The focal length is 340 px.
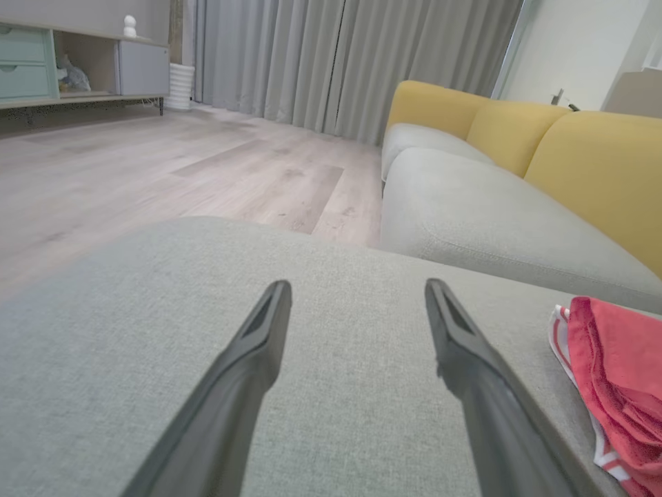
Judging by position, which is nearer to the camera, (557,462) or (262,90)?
(557,462)

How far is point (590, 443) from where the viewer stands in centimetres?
19.3

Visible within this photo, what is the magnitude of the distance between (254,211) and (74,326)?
1169 millimetres

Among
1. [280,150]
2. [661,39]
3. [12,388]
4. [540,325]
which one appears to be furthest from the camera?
[280,150]

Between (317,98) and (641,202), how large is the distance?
122.10 inches

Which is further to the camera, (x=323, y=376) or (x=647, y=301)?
(x=647, y=301)

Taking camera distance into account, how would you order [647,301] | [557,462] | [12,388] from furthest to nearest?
[647,301]
[12,388]
[557,462]

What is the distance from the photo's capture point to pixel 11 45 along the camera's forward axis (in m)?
1.478

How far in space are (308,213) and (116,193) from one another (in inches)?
28.32

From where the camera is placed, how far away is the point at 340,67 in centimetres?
328.6

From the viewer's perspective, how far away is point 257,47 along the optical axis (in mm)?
3314

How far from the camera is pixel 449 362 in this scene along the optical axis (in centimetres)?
7.9

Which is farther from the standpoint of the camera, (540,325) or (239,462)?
(540,325)

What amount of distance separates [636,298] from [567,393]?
525 mm

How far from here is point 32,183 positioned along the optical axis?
4.050 ft

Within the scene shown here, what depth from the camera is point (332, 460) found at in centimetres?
16.7

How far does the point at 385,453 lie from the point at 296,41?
3.715 meters

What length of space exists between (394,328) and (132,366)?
0.595 feet

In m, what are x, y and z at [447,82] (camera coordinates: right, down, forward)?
(1.115, -1.595, 3.202)

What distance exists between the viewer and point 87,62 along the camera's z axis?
2102 millimetres

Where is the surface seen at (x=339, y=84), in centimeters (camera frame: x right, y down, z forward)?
(8.8, -160.1, 334.7)

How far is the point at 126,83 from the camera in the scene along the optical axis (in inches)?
86.01

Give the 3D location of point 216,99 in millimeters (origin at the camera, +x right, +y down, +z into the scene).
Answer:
(-1159, -1508, 3547)
